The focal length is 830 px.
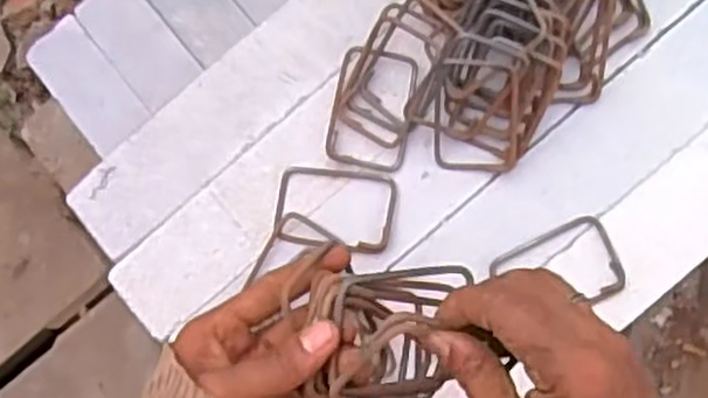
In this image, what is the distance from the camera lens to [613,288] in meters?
0.63

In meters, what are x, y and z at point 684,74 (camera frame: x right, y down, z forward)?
(0.255, -0.097, 0.643)

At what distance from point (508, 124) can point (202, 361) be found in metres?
0.33

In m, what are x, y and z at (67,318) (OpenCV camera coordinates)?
(-0.529, 0.220, 1.538)

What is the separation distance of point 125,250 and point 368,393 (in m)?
0.33

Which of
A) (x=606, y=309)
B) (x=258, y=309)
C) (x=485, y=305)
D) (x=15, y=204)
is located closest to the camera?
(x=485, y=305)

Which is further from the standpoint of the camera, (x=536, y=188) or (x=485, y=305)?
(x=536, y=188)

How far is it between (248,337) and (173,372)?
55 millimetres

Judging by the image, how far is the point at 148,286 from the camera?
672mm

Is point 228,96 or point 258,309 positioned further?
point 228,96

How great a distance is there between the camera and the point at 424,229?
2.138 feet

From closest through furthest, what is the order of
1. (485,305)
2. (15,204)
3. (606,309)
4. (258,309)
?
(485,305) < (258,309) < (606,309) < (15,204)

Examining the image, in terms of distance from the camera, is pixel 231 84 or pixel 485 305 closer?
pixel 485 305

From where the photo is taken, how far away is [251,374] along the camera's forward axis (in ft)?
1.28

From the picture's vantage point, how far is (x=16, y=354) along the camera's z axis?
1542 millimetres

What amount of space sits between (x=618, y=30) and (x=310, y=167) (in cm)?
26.4

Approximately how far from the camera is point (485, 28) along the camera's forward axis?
1.999 ft

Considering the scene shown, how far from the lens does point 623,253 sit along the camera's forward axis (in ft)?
2.08

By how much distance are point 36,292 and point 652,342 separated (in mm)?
1076

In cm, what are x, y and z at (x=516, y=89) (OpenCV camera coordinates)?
(11.9, -8.0, 60.6)

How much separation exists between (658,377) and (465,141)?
29.27 inches

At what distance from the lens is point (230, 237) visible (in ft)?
2.19

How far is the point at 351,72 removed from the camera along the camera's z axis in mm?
655
